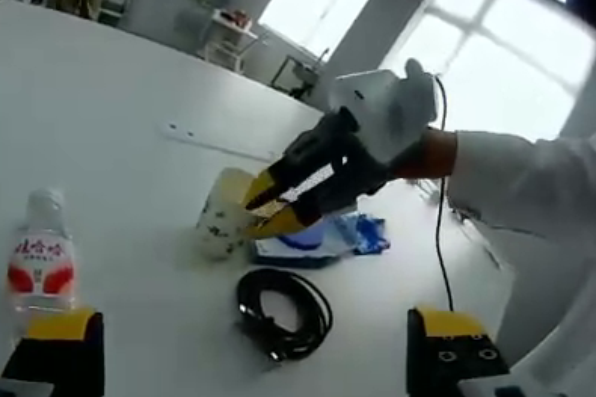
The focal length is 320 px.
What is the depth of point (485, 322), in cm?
57.3
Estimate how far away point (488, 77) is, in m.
2.00
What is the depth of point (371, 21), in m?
2.88
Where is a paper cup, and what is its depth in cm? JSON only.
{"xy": [224, 222], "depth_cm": 30.4}
